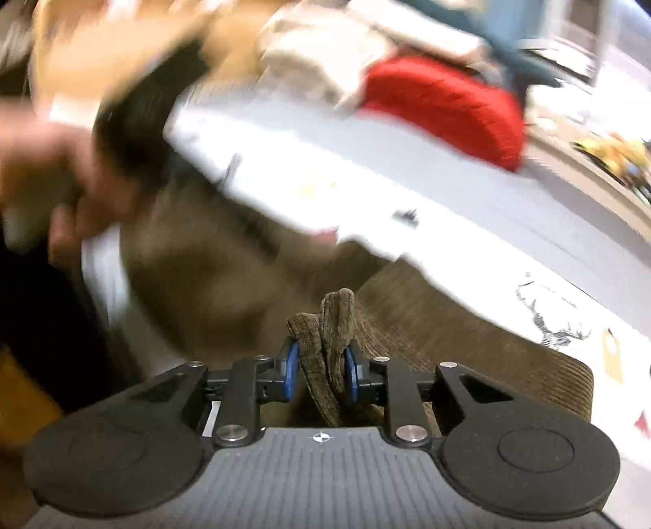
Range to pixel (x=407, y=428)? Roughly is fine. approximately 6 centimetres
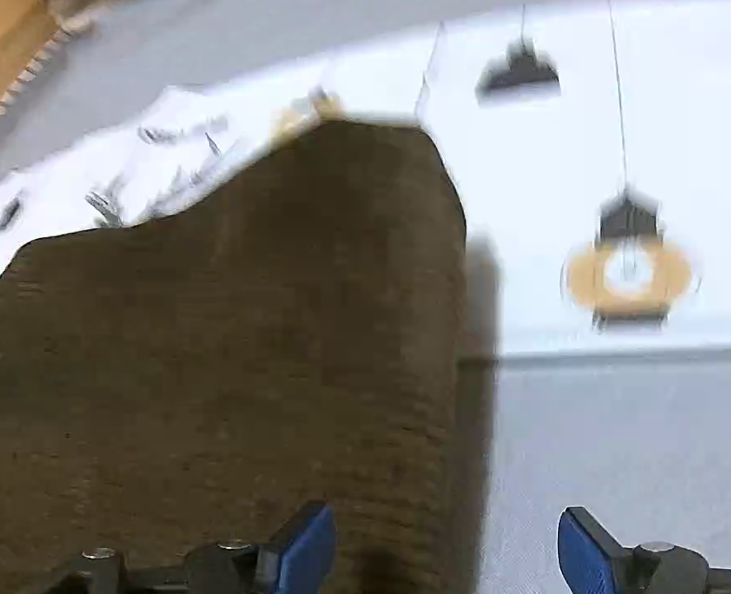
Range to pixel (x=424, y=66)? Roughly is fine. approximately 49 centimetres
